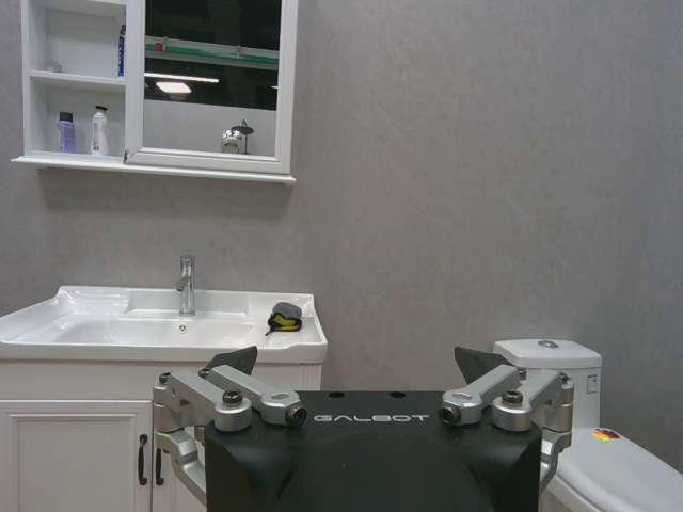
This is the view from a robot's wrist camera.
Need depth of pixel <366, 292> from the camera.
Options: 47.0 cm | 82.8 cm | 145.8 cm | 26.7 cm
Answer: 145.8 cm
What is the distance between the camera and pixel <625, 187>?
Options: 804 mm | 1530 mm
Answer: 1530 mm
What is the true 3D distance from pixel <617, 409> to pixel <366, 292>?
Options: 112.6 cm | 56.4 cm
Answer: 112.6 cm
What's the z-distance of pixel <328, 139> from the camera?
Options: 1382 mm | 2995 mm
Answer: 1382 mm
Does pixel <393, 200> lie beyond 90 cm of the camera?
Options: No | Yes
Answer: Yes
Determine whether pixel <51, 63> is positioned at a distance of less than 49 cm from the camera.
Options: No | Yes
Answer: No
